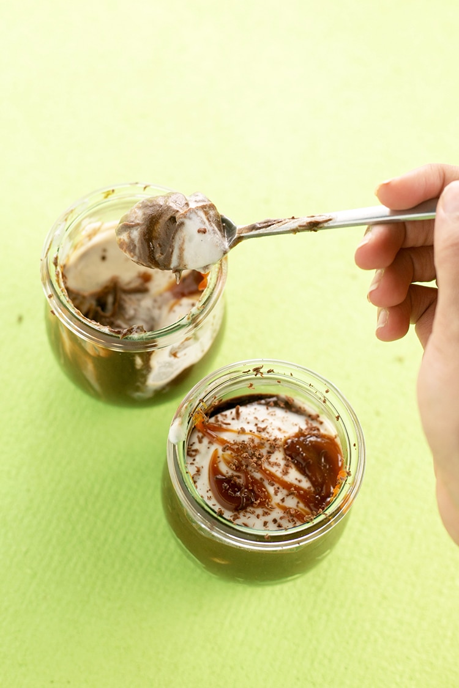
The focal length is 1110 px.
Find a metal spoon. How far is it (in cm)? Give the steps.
Position in the image: (326, 221)
Endpoints: (225, 233), (436, 208)
Apparent size = √((436 - 225)² + (233 - 208)²) = 212 px
True size ≈ 7.3 cm
Distance = focal length × true size / apparent size = 1110 × 7.3 / 212 = 38.2 cm
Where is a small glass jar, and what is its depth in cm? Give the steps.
Position in the image: (245, 540)
Endpoints: (237, 580), (284, 363)
Apparent size = √((284 - 237)² + (580 - 363)²) = 222 px
True size ≈ 7.8 cm
Distance = focal length × true size / apparent size = 1110 × 7.8 / 222 = 39.0 cm
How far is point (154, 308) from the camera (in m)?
0.44
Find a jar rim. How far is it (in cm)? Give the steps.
Position in the image: (280, 381)
Endpoints: (170, 427), (364, 468)
Apparent size = √((364 - 170)² + (468 - 427)²) = 198 px
True size ≈ 6.9 cm
Distance = focal length × true size / apparent size = 1110 × 6.9 / 198 = 38.7 cm
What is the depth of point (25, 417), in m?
0.46
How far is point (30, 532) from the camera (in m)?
0.44
